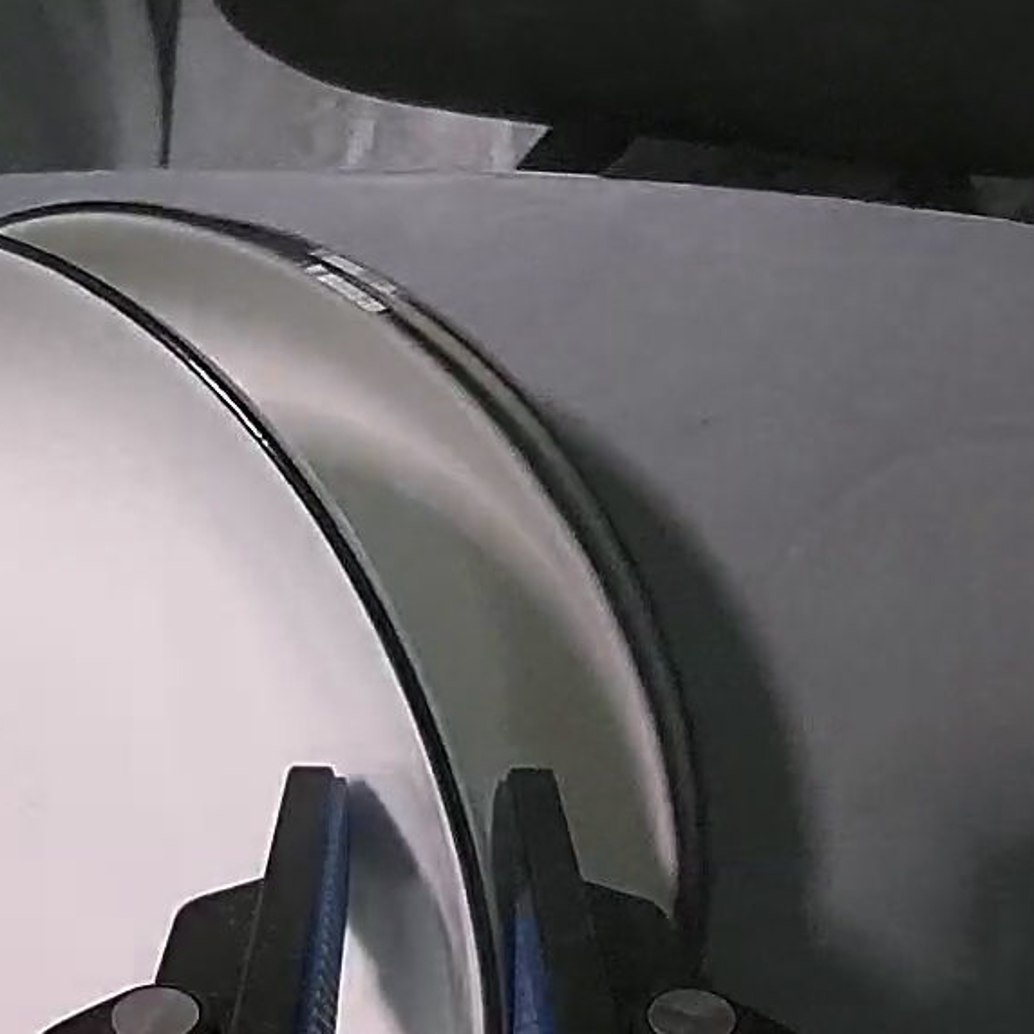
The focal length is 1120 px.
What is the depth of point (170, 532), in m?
0.128
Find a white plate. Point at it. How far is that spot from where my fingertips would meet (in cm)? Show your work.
Where the fingertips would meet: at (415, 840), depth ≈ 12.9 cm
White plate: at (507, 592), depth ≈ 13.5 cm
Ahead = object depth - fingertip depth = 13.5 - 12.9 = 0.6 cm
Right of the fingertips ≈ 1.1 cm
Down from the fingertips ≈ -2.9 cm
Distance = √(ahead² + right² + down²) = √(0.6² + 1.1² + (-2.9)²) = 3.2 cm
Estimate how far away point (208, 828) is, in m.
0.133
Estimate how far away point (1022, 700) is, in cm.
13.5
